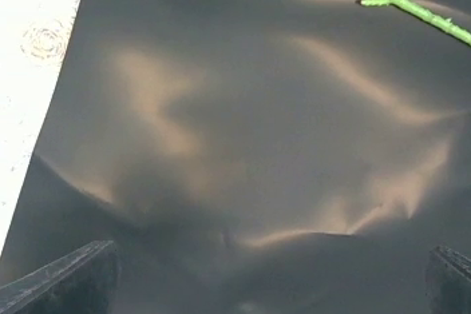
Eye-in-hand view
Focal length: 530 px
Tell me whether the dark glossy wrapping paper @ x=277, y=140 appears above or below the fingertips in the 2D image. above
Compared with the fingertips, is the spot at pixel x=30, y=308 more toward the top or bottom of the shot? bottom
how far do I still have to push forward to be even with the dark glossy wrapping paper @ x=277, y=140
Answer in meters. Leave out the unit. 0.116
